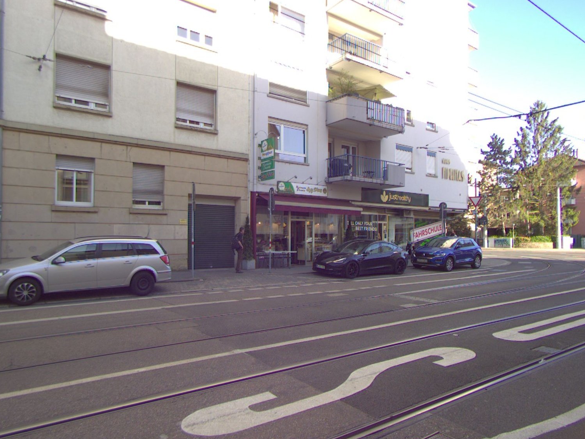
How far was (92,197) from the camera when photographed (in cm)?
1273

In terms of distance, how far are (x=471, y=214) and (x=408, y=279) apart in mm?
60334

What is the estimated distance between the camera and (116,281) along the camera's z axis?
9576mm

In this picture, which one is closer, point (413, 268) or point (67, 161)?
point (67, 161)

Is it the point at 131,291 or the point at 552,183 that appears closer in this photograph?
the point at 131,291

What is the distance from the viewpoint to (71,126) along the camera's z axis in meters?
12.4

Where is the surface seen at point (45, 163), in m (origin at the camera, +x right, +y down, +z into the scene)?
(-7.99, -1.75, 11.88)

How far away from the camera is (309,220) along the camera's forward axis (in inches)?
770

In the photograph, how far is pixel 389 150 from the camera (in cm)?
2247

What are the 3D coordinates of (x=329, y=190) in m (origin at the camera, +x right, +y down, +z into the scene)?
(1.84, -1.41, 19.53)

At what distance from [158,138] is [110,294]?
6723 mm

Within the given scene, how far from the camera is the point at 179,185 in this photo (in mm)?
14691

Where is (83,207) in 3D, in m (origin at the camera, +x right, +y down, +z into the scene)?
(-7.10, -0.38, 12.51)

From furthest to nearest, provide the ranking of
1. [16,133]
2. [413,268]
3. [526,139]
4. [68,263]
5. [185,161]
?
[526,139], [413,268], [185,161], [16,133], [68,263]

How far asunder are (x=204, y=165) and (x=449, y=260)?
12013 millimetres

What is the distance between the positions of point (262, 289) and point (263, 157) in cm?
754

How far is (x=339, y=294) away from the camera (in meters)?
9.38

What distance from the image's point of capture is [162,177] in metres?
14.3

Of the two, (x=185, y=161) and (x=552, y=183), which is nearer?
(x=185, y=161)

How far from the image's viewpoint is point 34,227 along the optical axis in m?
11.7

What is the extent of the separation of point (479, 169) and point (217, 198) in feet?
182

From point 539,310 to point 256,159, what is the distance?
1197cm

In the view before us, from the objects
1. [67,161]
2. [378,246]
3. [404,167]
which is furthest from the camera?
[404,167]
